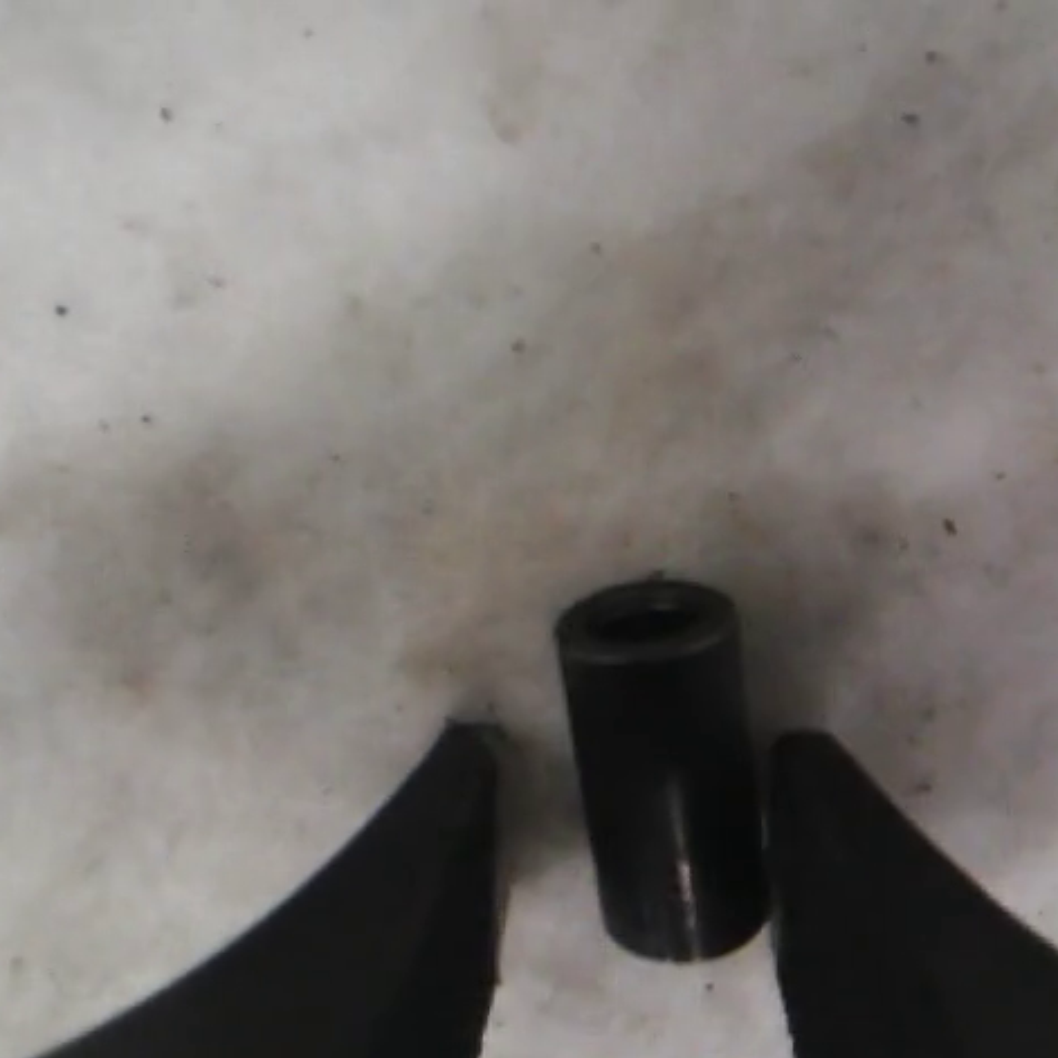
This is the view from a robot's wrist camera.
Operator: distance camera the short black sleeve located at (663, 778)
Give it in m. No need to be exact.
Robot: That's 0.10 m.
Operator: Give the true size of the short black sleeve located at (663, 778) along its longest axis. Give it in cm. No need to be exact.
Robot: Somewhere around 4 cm.
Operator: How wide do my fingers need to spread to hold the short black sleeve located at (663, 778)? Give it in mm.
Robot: About 17 mm.
